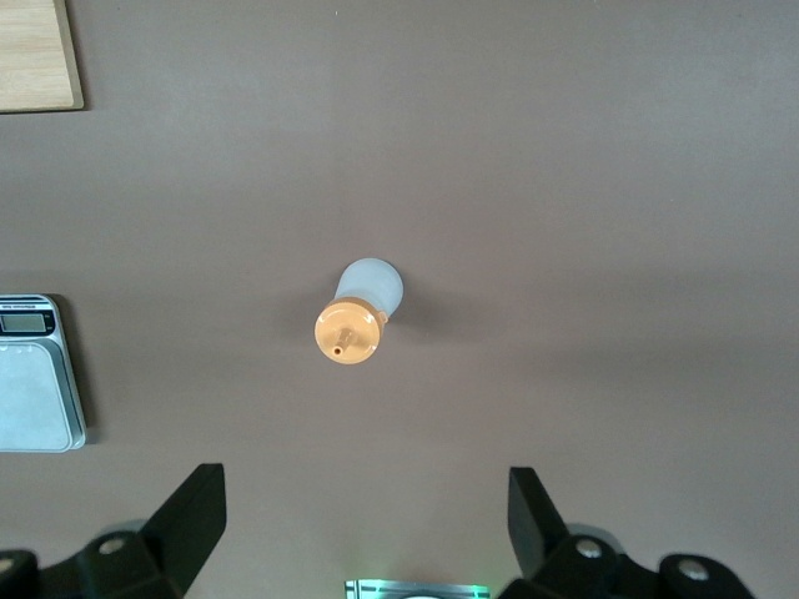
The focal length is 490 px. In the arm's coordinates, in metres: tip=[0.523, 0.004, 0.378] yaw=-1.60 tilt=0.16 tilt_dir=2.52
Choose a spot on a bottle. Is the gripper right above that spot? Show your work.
Bottle: at (358, 313)
Going straight down, the gripper lands at: (420, 271)
Gap right in the picture: about -0.041 m
Gap up in the picture: about -0.005 m
Picture right, in the arm's axes = (cos(yaw), sin(yaw)) = (cos(-1.60), sin(-1.60)) = (-0.029, -1.000)
Picture up, in the arm's axes = (-sin(yaw), cos(yaw)) = (1.000, -0.029)
Move = gap right * picture right + gap up * picture up = -0.041 * (-0.029, -1.000) + (-0.005) * (1.000, -0.029) = (-0.004, 0.041) m
Goal = tip + move = (0.523, 0.004) + (-0.004, 0.041) = (0.519, 0.045) m
Length of the move = sqrt((-0.004)^2 + 0.041^2) = 0.041 m
Lined up (within 0.02 m)? 0.041 >= 0.02, so no
